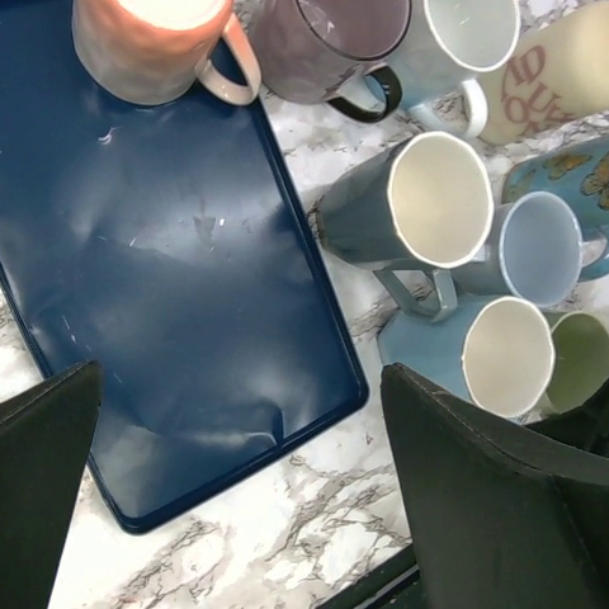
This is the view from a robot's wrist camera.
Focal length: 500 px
Turned upside down by a half turn, would the image show the dark blue tray at (x=144, y=234) in its left half?
Answer:
no
A box must be placed so both the pink mug at (x=146, y=50) and the blue butterfly mug at (x=608, y=176) are to its left in the image. Which one should it sit just beside, the blue butterfly mug at (x=608, y=176) or the pink mug at (x=146, y=50)?
Answer:
the blue butterfly mug
If some code reports x(the pink mug at (x=146, y=50)) > x(the blue butterfly mug at (x=608, y=176)) for this photo, which way across the image, right or left, does its x-axis run?
Answer:
left
